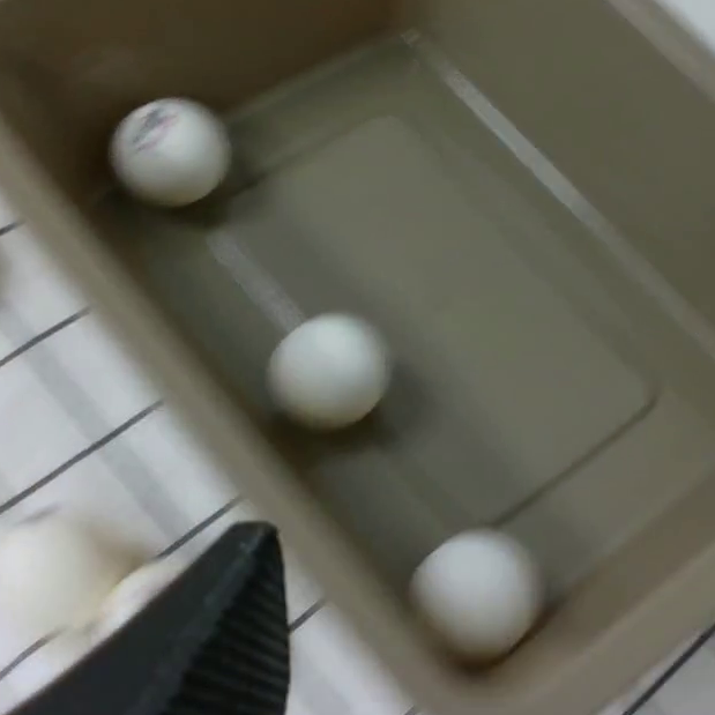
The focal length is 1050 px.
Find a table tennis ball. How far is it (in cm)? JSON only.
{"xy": [170, 141], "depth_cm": 38.9}
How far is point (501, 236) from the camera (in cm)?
42.9
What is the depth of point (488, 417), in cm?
39.4
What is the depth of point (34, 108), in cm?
36.5
